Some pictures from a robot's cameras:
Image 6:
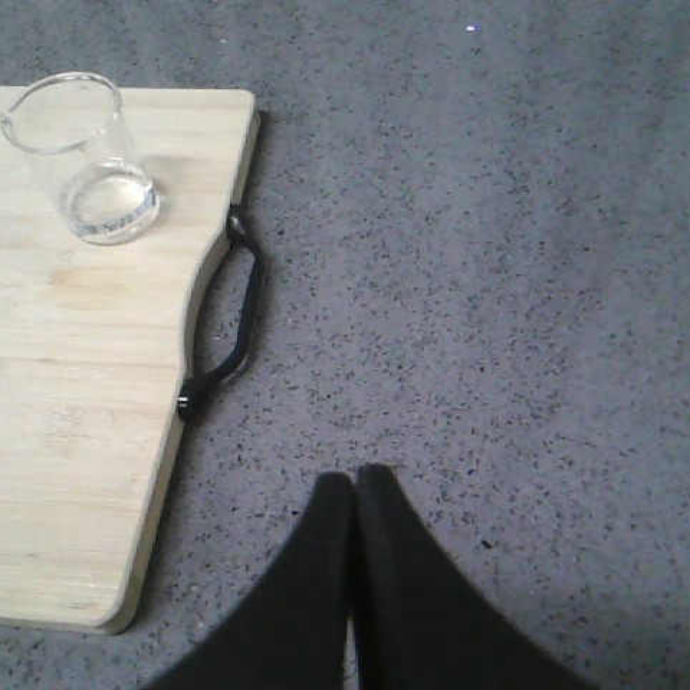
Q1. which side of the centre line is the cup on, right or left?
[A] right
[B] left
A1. [B] left

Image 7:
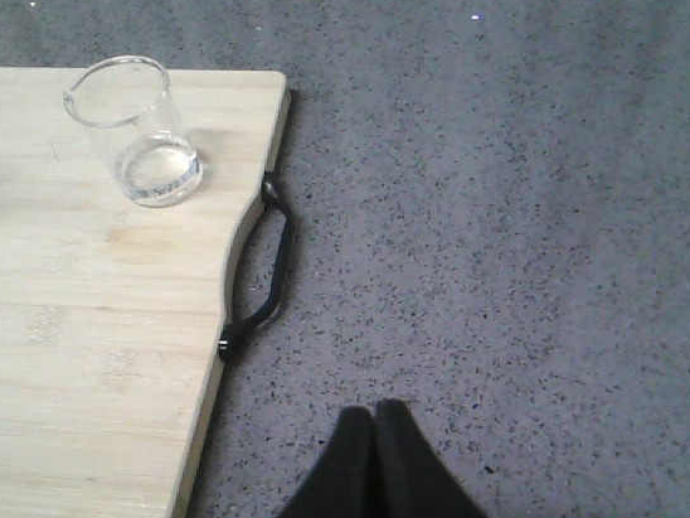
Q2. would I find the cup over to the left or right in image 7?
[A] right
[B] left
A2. [B] left

